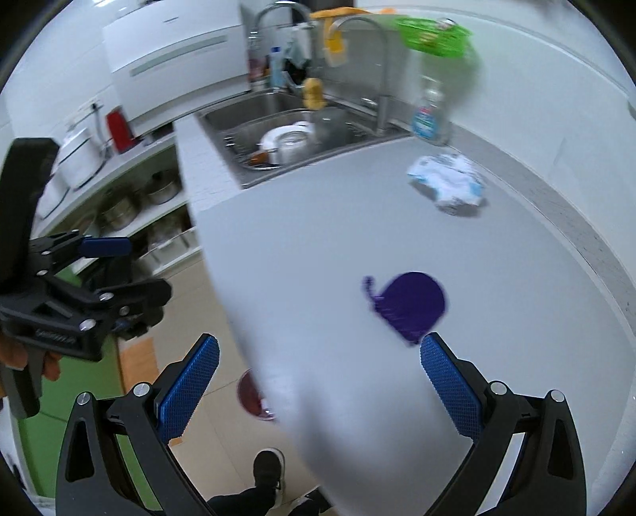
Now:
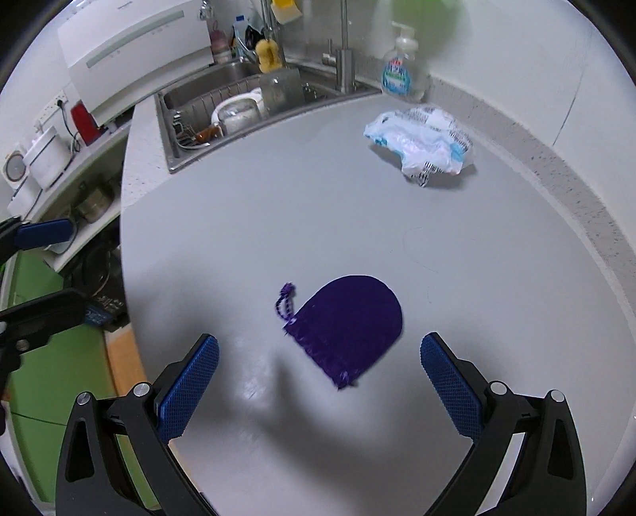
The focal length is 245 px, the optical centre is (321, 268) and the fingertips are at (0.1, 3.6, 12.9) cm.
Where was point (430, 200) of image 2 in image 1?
[456, 224]
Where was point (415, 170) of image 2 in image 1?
[446, 202]
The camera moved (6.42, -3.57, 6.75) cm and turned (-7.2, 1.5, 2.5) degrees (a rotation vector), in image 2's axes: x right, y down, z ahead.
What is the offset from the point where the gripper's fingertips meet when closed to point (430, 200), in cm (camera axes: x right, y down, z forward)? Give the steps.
Same point in image 1: (456, 224)
Lens distortion: too large to triangulate
Depth ~ 21.9 cm
Right of the camera ~ 10.8 cm
Down from the camera ~ -6.8 cm
Offset = (right, down, depth) - fingertips = (10.8, -6.8, 21.9) - (0.1, 3.6, 12.9) = (10.7, -10.4, 9.0) cm
Would the fingertips close on that exact spot? no
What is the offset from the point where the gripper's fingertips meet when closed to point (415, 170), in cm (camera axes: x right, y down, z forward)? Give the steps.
Same point in image 1: (446, 202)
Lens distortion: too large to triangulate
Depth ~ 21.2 cm
Right of the camera ~ 9.2 cm
Down from the camera ~ -9.6 cm
Offset = (right, down, depth) - fingertips = (9.2, -9.6, 21.2) - (0.1, 3.6, 12.9) = (9.1, -13.2, 8.3) cm
Would the fingertips close on that exact spot? no
